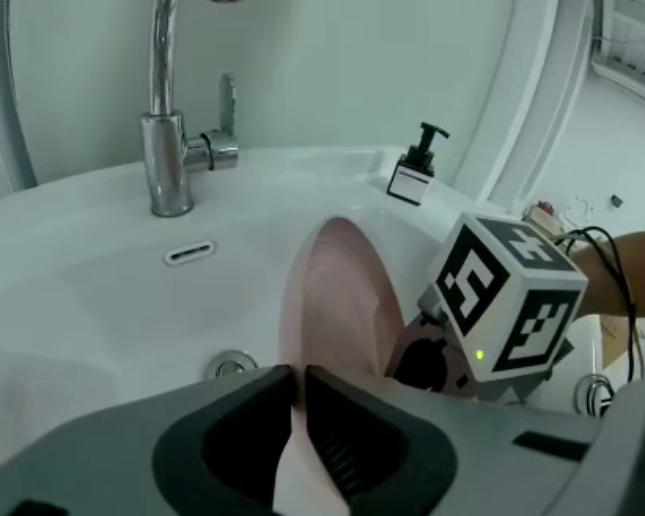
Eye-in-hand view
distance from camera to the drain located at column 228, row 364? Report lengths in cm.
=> That's 25.6 cm.
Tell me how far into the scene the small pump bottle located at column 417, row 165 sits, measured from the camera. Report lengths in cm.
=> Around 38.4 cm.
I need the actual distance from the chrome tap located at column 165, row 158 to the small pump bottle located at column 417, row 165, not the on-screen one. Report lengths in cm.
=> About 37.6 cm, straight-line.
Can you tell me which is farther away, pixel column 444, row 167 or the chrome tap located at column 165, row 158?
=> Pixel column 444, row 167 is farther.
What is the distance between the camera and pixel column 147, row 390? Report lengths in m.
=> Around 0.203 m.
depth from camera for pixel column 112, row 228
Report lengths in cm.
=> It's roughly 19.1 cm from the lens.
